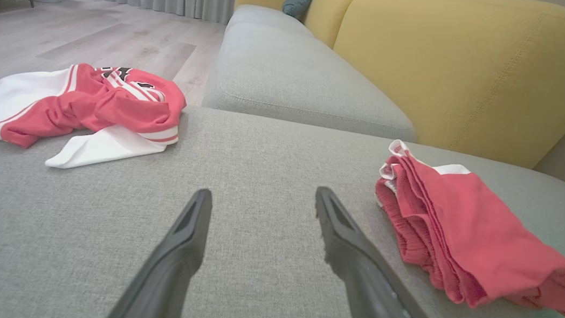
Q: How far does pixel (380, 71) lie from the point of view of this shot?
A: 103.5 cm
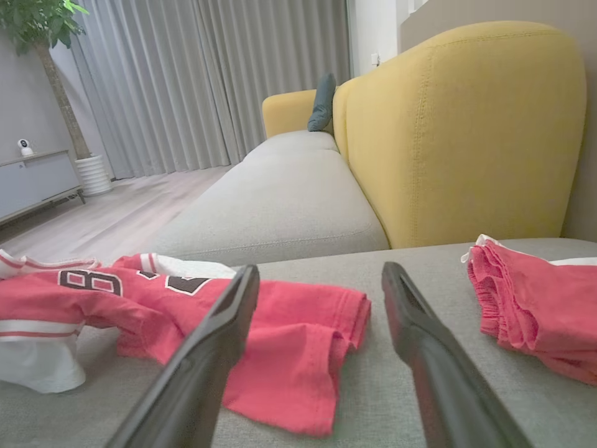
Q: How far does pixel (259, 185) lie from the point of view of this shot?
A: 97.9 cm
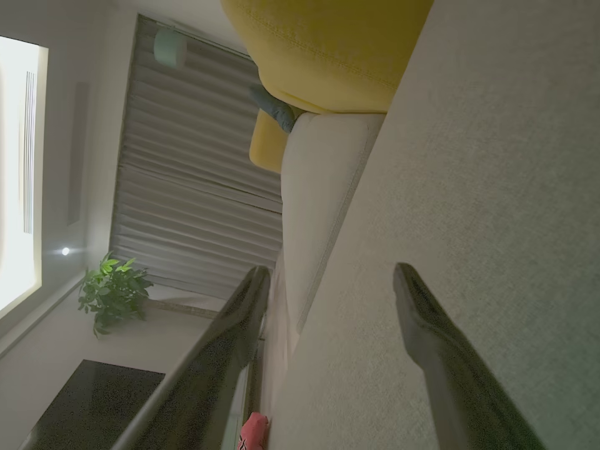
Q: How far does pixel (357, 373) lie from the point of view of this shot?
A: 25.4 cm
